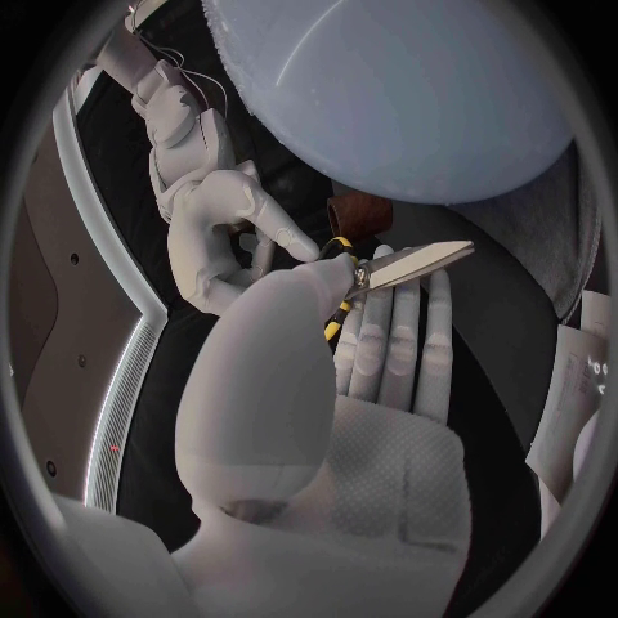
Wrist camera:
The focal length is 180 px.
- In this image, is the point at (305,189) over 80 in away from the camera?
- No.
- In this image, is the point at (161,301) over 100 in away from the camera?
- No.
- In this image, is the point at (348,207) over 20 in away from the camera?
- No.
